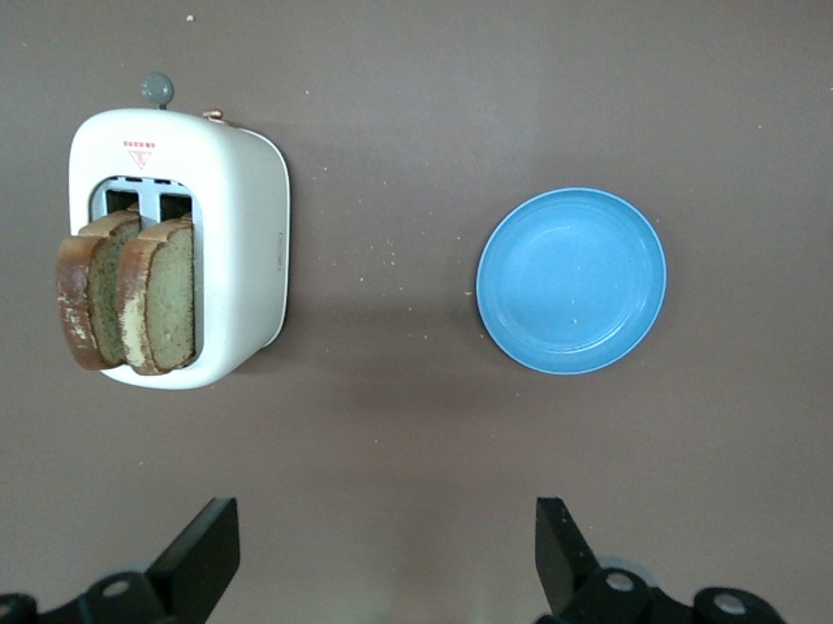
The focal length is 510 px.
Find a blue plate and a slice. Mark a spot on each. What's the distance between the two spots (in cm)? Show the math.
Blue plate: at (570, 273), depth ≈ 54.1 cm
Slice: at (87, 256), depth ≈ 32.7 cm
Gap in the image plane ≈ 37.8 cm
Depth gap = 54.1 − 32.7 = 21.4 cm
Straight-line distance = √(gap in the image plane² + depth gap²) = √(37.8² + 21.4²) = 43.4 cm
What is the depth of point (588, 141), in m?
0.515
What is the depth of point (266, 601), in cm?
65.2
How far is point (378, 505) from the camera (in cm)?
61.6
